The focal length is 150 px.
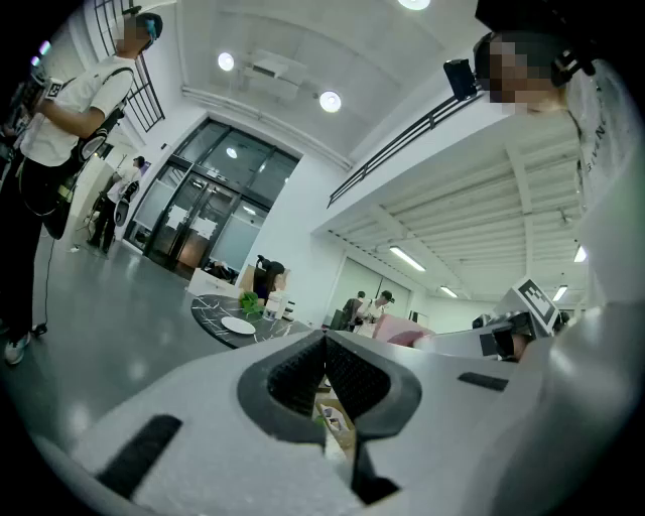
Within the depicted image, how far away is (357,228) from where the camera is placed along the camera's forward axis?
3.431m

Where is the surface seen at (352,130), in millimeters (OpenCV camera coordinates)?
(779, -3327, 3294)

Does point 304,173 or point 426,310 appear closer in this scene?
point 304,173

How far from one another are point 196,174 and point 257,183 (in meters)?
1.753

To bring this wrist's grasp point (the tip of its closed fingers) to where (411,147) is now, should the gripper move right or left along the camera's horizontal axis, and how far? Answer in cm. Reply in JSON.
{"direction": "right", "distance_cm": 101.2}

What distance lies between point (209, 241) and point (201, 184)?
157.3 cm

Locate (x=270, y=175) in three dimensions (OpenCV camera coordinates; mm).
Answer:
(-1508, -2351, 3994)

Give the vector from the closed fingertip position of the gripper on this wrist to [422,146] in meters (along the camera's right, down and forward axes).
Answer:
(1.034, -1.201, 1.099)

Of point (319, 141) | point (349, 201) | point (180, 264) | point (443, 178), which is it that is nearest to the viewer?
point (443, 178)

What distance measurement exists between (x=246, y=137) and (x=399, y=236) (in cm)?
515.4

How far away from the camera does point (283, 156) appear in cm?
416.9

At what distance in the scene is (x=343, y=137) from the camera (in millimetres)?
3599

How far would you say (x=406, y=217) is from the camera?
7.713 feet

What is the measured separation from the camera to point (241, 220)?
3625mm

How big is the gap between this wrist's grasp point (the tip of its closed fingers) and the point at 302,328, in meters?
1.017

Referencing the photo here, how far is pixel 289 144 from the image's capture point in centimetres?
386.4

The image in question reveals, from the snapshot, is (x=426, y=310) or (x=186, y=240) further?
(x=426, y=310)

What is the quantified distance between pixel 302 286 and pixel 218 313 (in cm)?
321.2

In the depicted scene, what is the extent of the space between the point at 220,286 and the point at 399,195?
3580 millimetres

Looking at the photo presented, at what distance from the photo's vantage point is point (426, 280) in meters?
4.925

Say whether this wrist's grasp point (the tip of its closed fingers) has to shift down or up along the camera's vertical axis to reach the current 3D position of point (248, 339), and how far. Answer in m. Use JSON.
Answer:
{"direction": "down", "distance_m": 0.273}

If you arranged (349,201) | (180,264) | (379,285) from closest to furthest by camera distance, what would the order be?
(349,201), (180,264), (379,285)

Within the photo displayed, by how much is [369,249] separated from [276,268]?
10.680 feet

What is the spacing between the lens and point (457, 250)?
2507 mm

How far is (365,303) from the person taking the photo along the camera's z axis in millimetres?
2415

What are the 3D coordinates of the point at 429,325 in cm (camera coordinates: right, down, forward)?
(420.9, 269.1, 496.4)

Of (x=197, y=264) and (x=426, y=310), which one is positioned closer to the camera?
(x=197, y=264)
